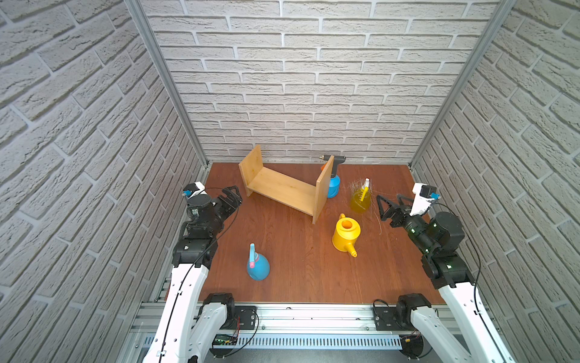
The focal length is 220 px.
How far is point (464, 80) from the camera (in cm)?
87.2
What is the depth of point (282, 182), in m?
1.051
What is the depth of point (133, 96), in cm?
72.3
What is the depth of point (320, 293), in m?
0.812
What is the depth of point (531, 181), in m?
0.629
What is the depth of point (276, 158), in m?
1.251
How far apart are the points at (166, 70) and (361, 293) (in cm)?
114.1
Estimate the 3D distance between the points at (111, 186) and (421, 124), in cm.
126.8
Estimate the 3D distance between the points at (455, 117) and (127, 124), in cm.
125.0
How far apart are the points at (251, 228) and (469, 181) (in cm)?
91.3
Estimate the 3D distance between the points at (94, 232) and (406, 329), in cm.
98.1
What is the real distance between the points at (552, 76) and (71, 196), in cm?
125.5
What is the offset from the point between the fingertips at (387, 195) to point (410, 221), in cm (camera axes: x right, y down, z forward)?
2.6, 6.7, -9.2
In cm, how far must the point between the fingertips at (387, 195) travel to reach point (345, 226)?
22.7
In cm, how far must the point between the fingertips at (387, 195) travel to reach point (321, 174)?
22.8
